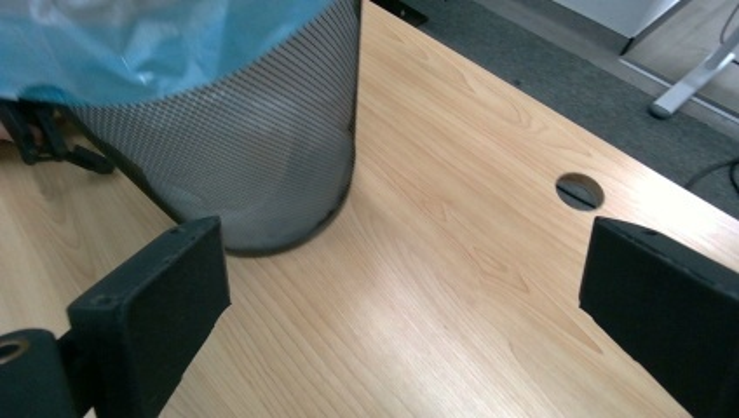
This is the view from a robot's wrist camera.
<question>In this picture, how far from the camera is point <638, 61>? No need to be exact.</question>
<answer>Approx. 145 centimetres</answer>
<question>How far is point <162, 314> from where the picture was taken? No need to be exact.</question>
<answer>Approx. 7 centimetres</answer>
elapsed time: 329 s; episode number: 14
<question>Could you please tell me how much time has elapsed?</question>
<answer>The elapsed time is 329 seconds.</answer>
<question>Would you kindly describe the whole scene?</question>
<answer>A mesh bin lined with blue plastic stands on a light wood-grain tabletop that has a round hole near its far edge. Two black gripper fingers reach in from the lower left and right. Beyond the table, a grey floor and a metallic furniture leg can be seen.</answer>
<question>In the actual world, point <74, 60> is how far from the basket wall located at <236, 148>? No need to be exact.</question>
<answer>Approx. 12 centimetres</answer>
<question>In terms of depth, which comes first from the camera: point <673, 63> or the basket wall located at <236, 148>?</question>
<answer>The basket wall located at <236, 148></answer>
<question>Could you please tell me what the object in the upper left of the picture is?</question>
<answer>It is a dark wire mesh wastebasket with a blue plastic liner.</answer>
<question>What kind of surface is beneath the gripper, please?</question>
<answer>A light wood-grain tabletop</answer>
